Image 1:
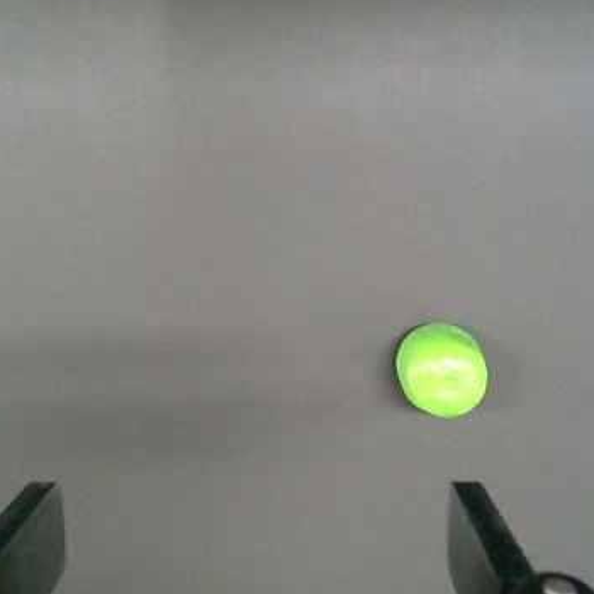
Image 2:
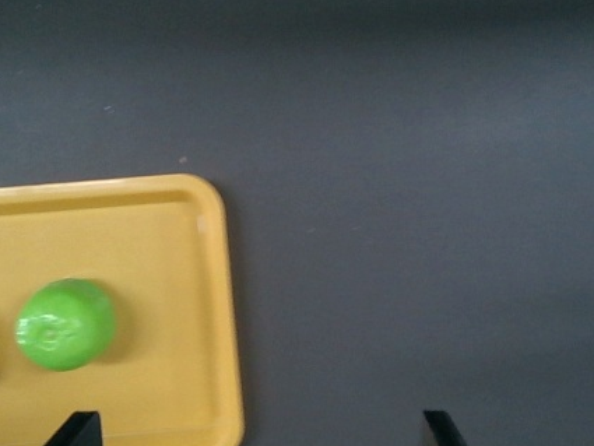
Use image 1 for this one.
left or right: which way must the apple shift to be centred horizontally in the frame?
left
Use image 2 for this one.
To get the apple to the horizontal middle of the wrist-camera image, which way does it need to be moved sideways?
right
